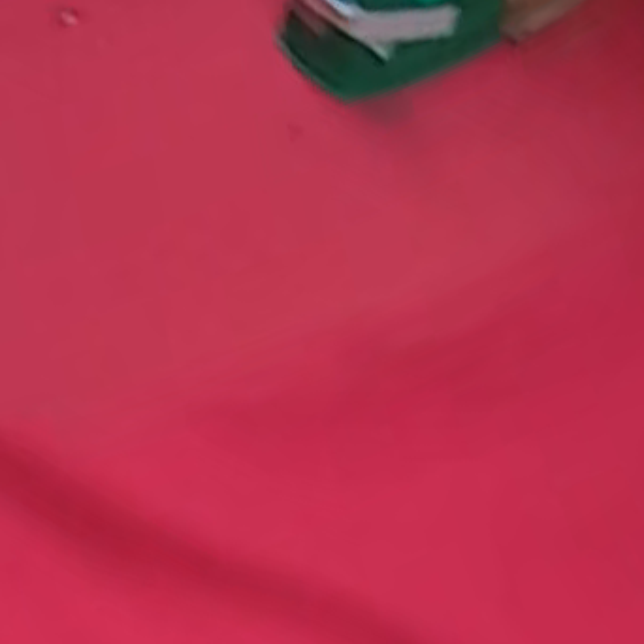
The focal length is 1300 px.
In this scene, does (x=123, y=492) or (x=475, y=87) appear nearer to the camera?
(x=123, y=492)

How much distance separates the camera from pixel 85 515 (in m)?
0.411

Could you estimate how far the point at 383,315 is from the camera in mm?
473

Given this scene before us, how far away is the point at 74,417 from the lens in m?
0.428

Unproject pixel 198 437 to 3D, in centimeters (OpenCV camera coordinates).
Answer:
(-4.1, 3.9, 43.4)

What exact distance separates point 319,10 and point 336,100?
39 millimetres

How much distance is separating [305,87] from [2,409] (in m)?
0.199

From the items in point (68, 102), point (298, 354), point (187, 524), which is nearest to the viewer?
point (187, 524)

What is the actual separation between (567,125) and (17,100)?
22.4 cm

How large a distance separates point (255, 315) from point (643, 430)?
0.466ft

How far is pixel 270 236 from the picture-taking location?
49.0 cm

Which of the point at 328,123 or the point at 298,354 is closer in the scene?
the point at 298,354

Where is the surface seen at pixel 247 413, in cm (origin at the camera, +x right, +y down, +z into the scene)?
(-2.5, 3.1, 44.4)

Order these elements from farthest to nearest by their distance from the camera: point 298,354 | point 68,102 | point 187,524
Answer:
1. point 68,102
2. point 298,354
3. point 187,524

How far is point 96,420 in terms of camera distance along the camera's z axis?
0.429m

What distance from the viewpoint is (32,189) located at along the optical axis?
489mm

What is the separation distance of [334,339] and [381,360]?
18 mm

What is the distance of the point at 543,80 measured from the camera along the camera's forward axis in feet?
1.827

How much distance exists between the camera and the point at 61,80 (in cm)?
53.8

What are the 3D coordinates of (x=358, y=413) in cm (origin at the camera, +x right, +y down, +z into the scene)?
(1.3, 3.2, 45.1)

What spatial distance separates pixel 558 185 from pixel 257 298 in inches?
5.20

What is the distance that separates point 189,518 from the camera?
41.5 centimetres

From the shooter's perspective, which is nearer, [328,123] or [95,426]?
[95,426]
